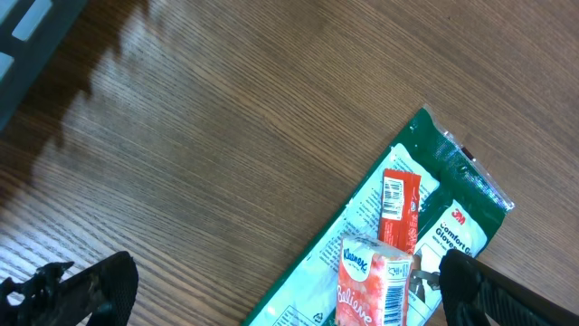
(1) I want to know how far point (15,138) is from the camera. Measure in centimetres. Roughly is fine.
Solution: 20 centimetres
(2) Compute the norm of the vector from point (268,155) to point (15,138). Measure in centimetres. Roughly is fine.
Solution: 17 centimetres
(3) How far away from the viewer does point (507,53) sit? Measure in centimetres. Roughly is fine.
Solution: 28 centimetres
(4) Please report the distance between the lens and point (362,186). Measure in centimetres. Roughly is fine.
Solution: 24 centimetres
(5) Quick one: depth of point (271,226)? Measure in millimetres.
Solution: 236 millimetres
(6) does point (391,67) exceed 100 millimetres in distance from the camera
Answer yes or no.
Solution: yes
